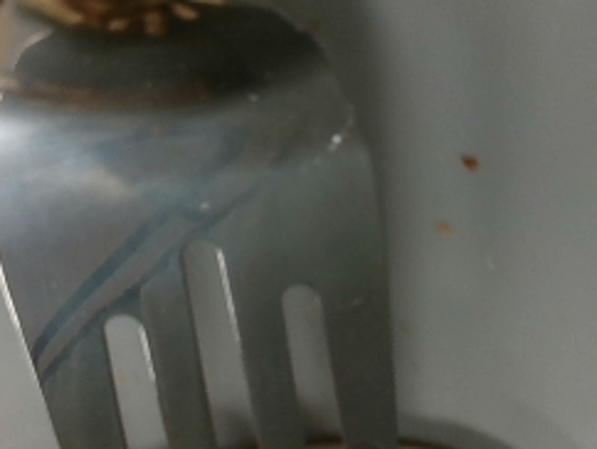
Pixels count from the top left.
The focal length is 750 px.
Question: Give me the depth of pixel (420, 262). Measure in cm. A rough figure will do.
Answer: roughly 14 cm

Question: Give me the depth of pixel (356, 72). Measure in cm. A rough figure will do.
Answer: roughly 12 cm

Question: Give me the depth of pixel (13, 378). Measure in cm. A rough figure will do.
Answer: roughly 13 cm

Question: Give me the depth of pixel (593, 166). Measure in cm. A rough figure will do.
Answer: roughly 13 cm

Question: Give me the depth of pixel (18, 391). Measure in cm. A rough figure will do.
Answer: roughly 13 cm

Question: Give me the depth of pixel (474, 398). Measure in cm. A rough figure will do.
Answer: roughly 15 cm

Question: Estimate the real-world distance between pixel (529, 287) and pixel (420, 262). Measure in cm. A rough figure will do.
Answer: roughly 2 cm

